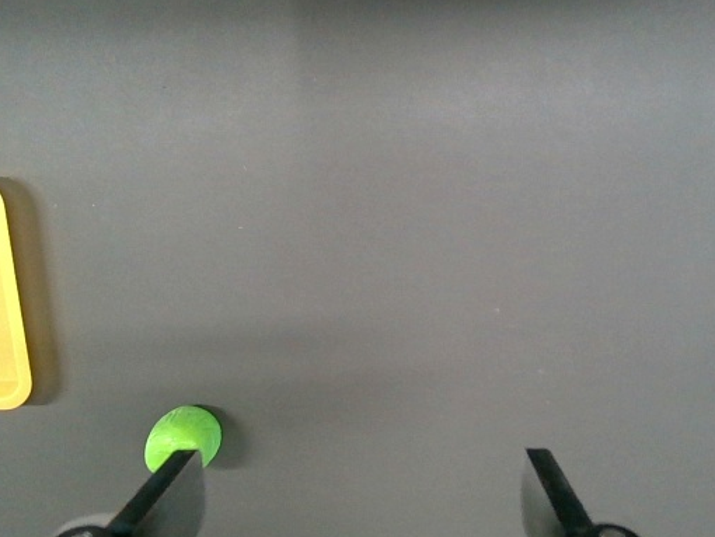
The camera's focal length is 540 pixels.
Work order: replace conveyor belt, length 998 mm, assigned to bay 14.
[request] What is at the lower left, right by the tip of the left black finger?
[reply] It is a round, bright green object that looks like an apple or a ball.
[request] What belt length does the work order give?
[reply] The work order gives a belt length of 998 mm.
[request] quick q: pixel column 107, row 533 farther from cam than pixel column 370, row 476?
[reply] no
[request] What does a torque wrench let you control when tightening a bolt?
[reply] It lets you control how much twisting force is applied to the bolt.
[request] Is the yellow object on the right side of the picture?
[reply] No, the yellow object is at the left edge.
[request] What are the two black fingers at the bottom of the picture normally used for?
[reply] Gripping and picking things up
